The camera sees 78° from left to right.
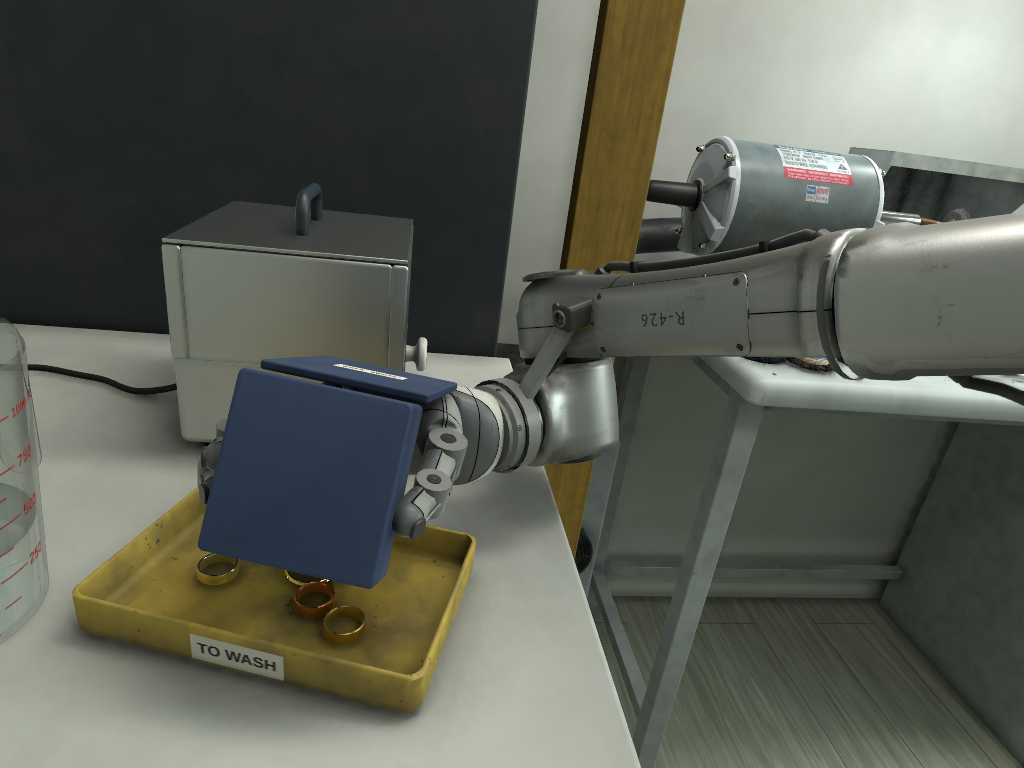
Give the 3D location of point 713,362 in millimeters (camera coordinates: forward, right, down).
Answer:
(963, 306, -33)

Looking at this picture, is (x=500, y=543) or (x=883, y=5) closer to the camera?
(x=500, y=543)

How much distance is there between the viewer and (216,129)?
2.125ft

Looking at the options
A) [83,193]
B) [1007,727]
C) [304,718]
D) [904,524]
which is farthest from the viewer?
[904,524]

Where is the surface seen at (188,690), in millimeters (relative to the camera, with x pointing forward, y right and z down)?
(311, -159, 150)

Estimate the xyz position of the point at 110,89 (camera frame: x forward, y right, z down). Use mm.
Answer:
(622, -394, -289)

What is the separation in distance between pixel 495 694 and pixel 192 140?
24.02 inches

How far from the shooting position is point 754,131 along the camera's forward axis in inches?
51.17

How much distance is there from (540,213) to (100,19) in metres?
0.84

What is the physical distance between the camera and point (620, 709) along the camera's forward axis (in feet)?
1.09

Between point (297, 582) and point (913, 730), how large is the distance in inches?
64.99

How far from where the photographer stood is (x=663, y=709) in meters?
1.17

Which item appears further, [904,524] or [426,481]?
[904,524]

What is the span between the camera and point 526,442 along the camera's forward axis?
0.42m

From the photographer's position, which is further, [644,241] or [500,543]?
[644,241]

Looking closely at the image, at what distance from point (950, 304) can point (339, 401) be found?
0.855 feet

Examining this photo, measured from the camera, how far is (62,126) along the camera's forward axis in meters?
0.63

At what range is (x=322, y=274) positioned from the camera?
45.8cm

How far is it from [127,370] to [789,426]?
146.6cm

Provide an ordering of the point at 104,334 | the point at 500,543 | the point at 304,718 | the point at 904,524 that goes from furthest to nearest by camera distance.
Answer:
the point at 904,524 → the point at 104,334 → the point at 500,543 → the point at 304,718

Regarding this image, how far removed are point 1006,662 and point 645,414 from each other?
99.0 centimetres

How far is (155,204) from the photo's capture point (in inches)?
26.35

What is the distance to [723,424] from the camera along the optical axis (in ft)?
3.19
